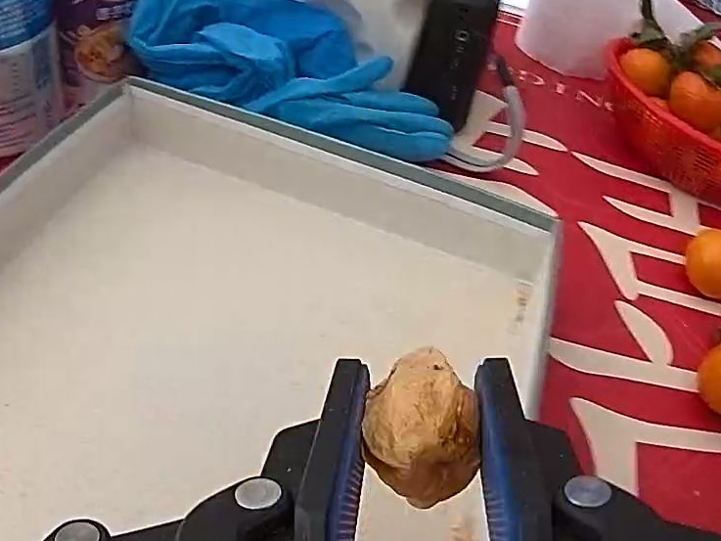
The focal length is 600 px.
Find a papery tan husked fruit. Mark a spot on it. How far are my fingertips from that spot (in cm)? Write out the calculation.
Where the fingertips would meet: pixel (417, 385), depth ≈ 13.1 cm
Papery tan husked fruit: pixel (420, 418), depth ≈ 10.3 cm
Forward = object depth − fingertip depth = 10.3 − 13.1 = -2.8 cm
Right of the fingertips ≈ 0.1 cm
Down from the fingertips ≈ -0.1 cm
Distance = √(forward² + right² + down²) = √((-2.8)² + 0.1² + (-0.1)²) = 2.8 cm
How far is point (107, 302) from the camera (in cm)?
20.2
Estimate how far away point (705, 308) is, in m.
0.278
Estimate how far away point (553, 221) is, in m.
0.237
